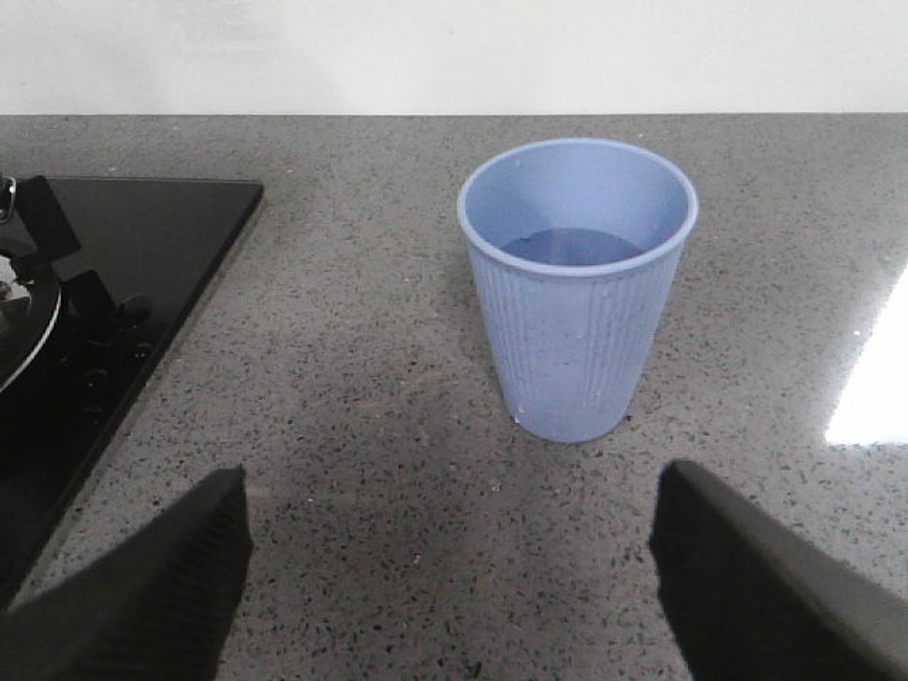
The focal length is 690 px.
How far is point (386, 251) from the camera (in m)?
0.407
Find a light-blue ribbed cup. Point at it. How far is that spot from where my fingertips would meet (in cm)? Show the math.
Where the fingertips would meet: at (463, 514), depth ≈ 11.7 cm
Light-blue ribbed cup: at (569, 325), depth ≈ 23.3 cm
Ahead = object depth − fingertip depth = 23.3 − 11.7 = 11.6 cm
Right of the fingertips ≈ 3.6 cm
Down from the fingertips ≈ -3.2 cm
Distance = √(ahead² + right² + down²) = √(11.6² + 3.6² + (-3.2)²) = 12.6 cm
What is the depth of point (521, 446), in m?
0.298
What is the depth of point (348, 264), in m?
0.401
